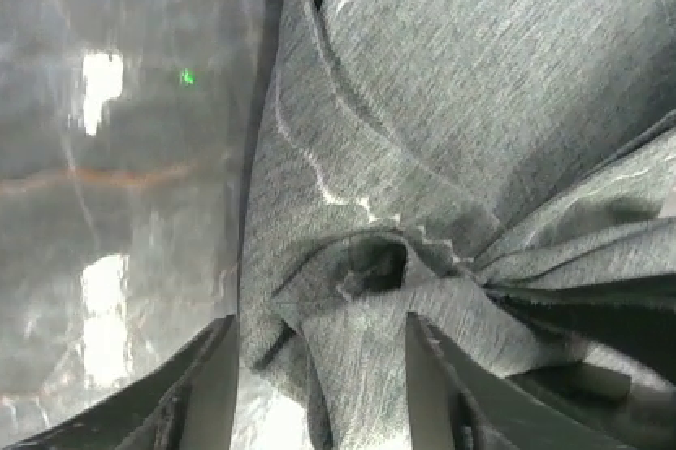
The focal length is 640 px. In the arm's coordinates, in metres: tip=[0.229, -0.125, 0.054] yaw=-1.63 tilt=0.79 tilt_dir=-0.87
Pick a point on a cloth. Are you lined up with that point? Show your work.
Cloth: pixel (511, 34)
Spot straight below the gripper: (221, 265)
Gap right in the picture ≈ 0.118 m
Gap up in the picture ≈ 0.061 m
Picture right, in the arm's axes = (cos(yaw), sin(yaw)) = (cos(-1.63), sin(-1.63)) = (-0.059, -0.998)
Picture up, in the arm's axes = (-sin(yaw), cos(yaw)) = (0.998, -0.059)
Move = gap right · picture right + gap up · picture up = 0.118 · (-0.059, -0.998) + 0.061 · (0.998, -0.059) = (0.054, -0.121) m
New position = tip + move = (0.229, -0.125) + (0.054, -0.121) = (0.283, -0.246) m
Distance to move = √(0.054² + (-0.121)²) = 0.133 m
Lined up (within 0.02 m)? 0.133 ≥ 0.02, so no
